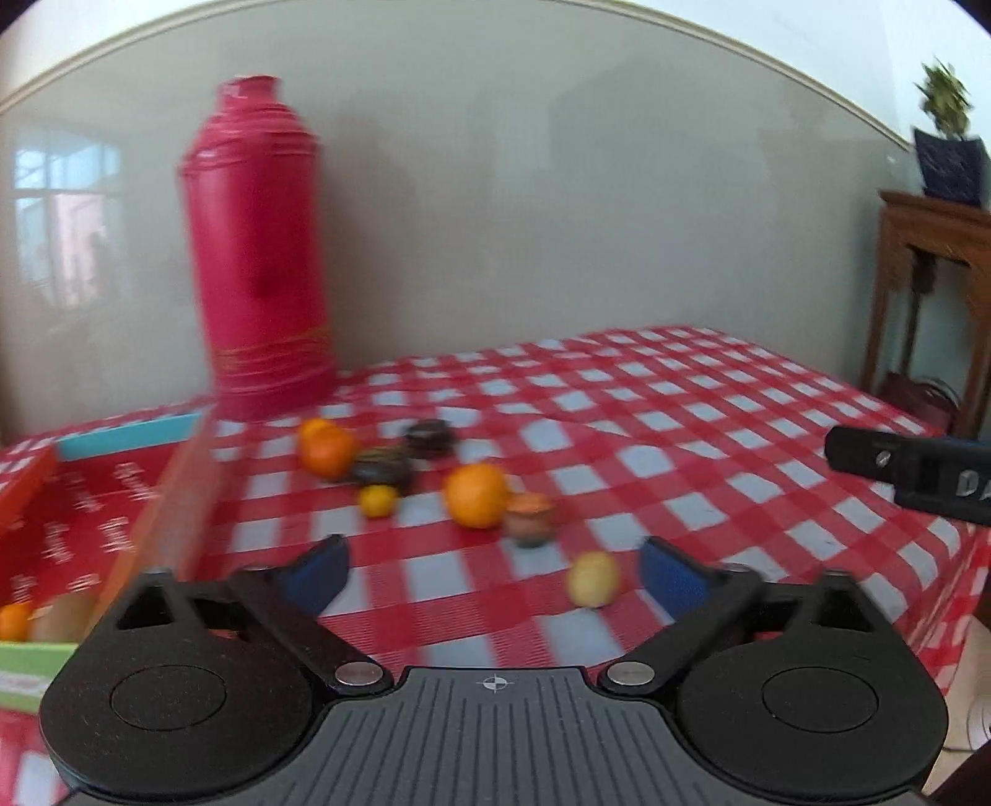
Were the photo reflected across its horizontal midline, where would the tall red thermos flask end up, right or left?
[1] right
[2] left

2

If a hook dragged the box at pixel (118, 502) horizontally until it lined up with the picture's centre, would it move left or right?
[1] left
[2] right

2

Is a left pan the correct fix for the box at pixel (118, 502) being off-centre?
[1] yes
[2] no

1

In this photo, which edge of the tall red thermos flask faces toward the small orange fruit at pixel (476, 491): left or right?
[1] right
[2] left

1

